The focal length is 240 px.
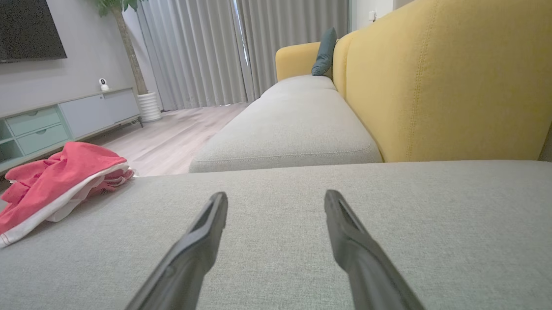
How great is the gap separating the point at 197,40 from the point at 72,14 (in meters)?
1.539

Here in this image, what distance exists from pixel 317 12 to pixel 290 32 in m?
0.426

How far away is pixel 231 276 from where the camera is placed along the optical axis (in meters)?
0.228

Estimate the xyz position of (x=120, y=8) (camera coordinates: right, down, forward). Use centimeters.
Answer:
(-190.3, -179.5, 303.6)

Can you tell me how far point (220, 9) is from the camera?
3561 millimetres

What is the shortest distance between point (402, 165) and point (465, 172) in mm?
91

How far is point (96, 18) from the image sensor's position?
9.463 feet

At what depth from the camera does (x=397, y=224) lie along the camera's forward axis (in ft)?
0.876

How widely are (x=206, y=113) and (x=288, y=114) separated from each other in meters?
2.819

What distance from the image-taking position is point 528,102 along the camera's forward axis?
47.1cm

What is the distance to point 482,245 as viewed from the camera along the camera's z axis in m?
0.226

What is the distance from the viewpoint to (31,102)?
2.105 metres

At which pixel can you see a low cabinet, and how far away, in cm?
(32, 130), 182.1 cm

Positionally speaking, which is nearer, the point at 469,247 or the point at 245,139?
the point at 469,247

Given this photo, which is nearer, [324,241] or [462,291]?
[462,291]

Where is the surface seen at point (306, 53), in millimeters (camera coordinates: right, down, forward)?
(328, -1069, 2687)

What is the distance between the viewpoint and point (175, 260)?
0.069 m

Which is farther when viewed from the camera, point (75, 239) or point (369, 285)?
point (75, 239)
